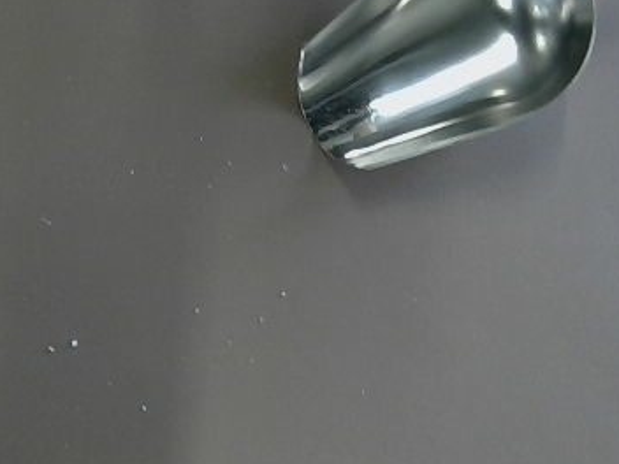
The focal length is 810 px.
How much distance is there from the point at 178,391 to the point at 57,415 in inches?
2.26

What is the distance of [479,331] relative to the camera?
0.41 m

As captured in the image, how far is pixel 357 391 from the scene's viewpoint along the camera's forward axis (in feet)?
1.32

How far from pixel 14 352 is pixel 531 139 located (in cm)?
27.6

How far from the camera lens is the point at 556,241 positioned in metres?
0.41

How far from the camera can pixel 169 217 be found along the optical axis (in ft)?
1.34

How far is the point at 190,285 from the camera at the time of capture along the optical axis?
15.96 inches

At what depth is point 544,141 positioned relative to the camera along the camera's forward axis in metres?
0.41

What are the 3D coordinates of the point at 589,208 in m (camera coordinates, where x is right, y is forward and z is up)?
(0.145, 0.411, 0.012)

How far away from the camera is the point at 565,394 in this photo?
40.5 centimetres

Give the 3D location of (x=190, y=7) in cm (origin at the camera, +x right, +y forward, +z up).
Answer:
(-6.0, 41.4, 11.5)

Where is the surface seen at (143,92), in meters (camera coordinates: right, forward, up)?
(-0.083, 0.411, 0.070)

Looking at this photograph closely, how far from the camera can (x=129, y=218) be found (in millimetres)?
407

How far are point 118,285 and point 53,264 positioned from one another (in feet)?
0.11

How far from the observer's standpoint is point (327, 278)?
407 millimetres

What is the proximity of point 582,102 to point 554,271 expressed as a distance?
9.0 cm

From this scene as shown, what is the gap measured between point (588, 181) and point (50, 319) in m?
0.28

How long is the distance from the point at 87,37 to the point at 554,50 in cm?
23.3
